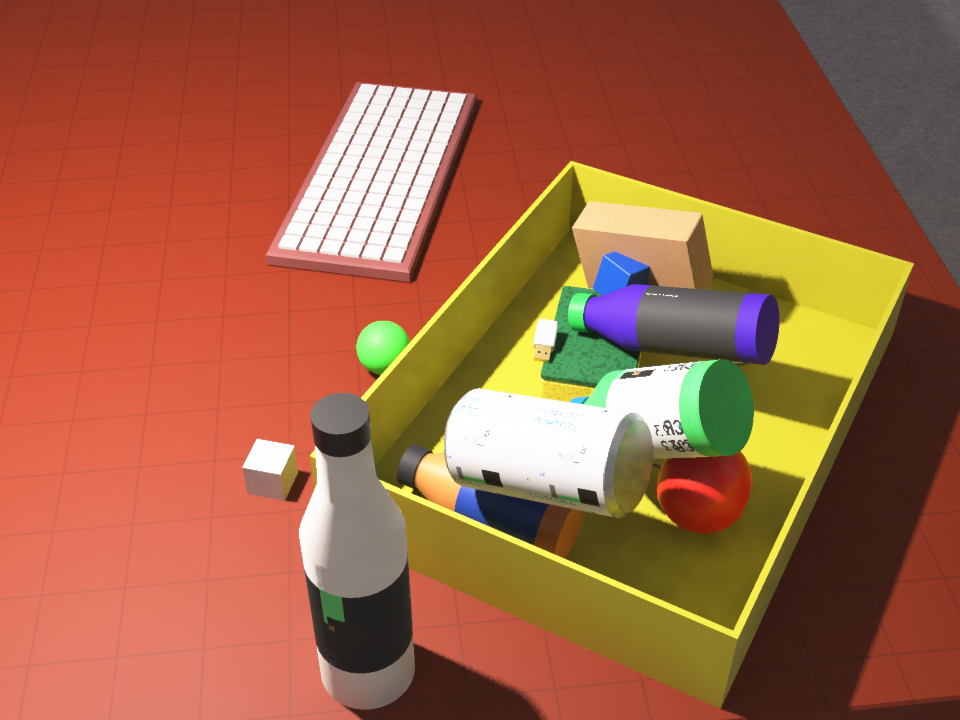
From the look of it, the spot at x=625, y=452 is seventy-five centimetres from the camera.
The cube near x=270, y=469 lies at a distance from the spot at x=872, y=30 of about two hundred sixty-three centimetres.
The distance from the camera to the cube near x=270, y=469 comes out to eighty-eight centimetres.
